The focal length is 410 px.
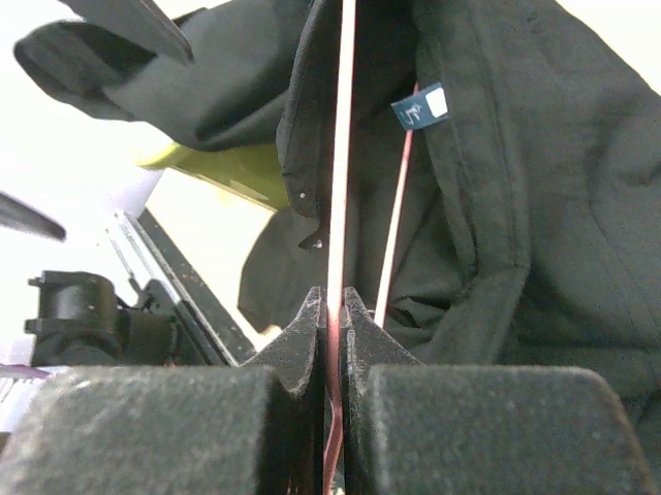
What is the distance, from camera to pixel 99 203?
24.86 inches

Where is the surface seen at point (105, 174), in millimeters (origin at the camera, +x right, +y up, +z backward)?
(-355, 120, -616)

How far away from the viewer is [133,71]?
0.906 ft

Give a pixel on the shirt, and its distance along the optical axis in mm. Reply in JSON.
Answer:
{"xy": [537, 206], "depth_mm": 196}

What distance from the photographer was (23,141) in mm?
529

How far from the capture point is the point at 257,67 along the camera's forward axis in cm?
24.6

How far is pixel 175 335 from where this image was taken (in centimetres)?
45.3

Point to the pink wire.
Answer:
(341, 155)

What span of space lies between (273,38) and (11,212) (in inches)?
6.79

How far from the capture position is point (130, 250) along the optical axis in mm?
603

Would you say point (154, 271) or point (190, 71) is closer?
point (190, 71)

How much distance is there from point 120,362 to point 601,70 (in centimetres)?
45.6

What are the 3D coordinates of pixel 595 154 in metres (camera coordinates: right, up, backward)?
(0.130, 0.050, -0.203)

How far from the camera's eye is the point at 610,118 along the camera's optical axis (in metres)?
0.206

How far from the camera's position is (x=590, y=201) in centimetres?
19.8

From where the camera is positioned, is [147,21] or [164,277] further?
[164,277]

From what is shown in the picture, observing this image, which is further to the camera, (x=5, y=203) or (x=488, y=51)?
(x=488, y=51)

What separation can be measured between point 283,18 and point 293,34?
0.011m

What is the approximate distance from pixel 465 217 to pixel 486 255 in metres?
0.021
